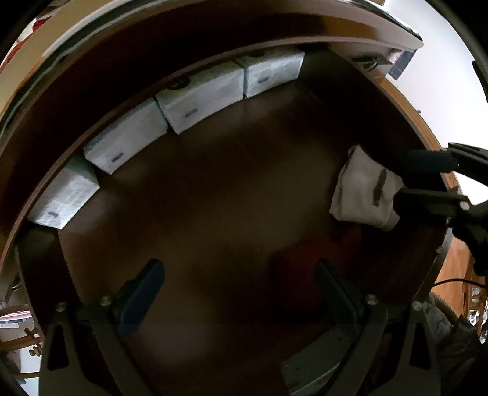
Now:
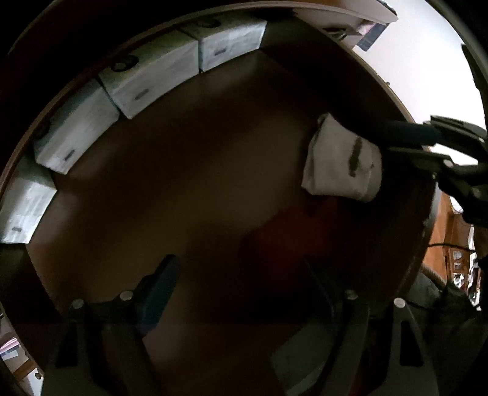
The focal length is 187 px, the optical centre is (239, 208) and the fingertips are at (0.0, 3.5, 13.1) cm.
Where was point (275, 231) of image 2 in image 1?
[300, 251]
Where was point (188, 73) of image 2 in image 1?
[233, 98]
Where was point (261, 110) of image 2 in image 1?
[297, 138]
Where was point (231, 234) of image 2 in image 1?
[261, 251]
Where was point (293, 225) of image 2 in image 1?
[318, 247]
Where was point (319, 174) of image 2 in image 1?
[346, 202]
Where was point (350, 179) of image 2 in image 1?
[374, 208]
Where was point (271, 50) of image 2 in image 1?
[308, 80]
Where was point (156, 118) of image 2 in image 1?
[202, 137]
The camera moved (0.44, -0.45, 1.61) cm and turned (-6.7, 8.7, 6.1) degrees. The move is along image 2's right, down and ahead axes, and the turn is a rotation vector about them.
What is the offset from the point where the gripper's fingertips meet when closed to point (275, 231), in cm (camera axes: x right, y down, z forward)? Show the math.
Match in image 1: (300, 251)
Lens distortion: too large to triangulate
Estimated depth ≈ 13.3 cm
Right of the camera = (x - centre x) · depth / focal length = (275 - 239) · 13.3 / 187 = 2.6 cm
Down from the camera = (y - centre y) · depth / focal length = (231 - 208) · 13.3 / 187 = 1.6 cm
Offset = (right, down, depth) - fingertips = (2.6, 1.6, 13.3) - (0.0, 3.5, 13.1) = (2.6, -1.9, 0.2) cm
Between the fingers? maybe
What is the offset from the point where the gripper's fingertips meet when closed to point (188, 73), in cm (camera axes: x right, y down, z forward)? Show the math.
Match in image 1: (233, 98)
Lens distortion: too large to triangulate
Estimated depth ≈ 15.0 cm
Right of the camera ≈ -5.3 cm
Down from the camera ≈ -13.9 cm
Offset = (right, down, depth) - fingertips = (-5.3, -13.9, 15.0) - (0.0, 3.5, 13.1) = (-5.3, -17.4, 1.9) cm
Between the fingers? no
